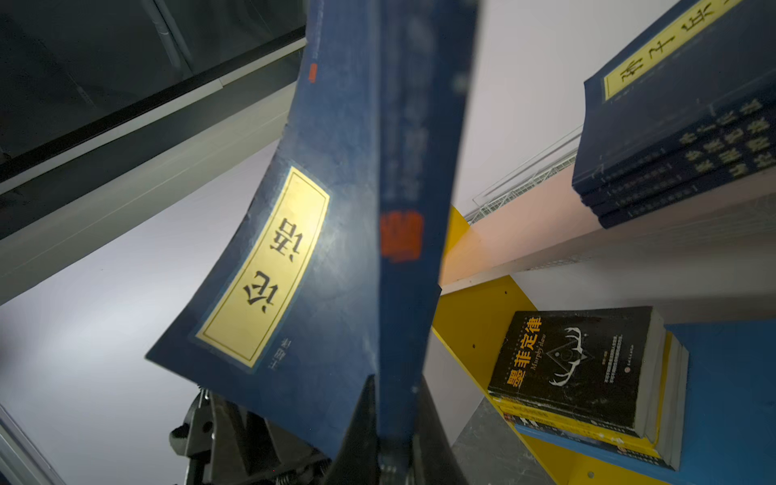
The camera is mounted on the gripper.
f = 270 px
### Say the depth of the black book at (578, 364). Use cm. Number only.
35.7

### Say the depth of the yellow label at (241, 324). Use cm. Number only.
13.6

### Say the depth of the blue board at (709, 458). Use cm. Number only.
26.3

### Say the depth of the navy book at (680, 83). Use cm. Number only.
15.2

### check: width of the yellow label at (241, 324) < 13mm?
No

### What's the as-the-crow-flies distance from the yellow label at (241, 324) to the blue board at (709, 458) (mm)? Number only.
436

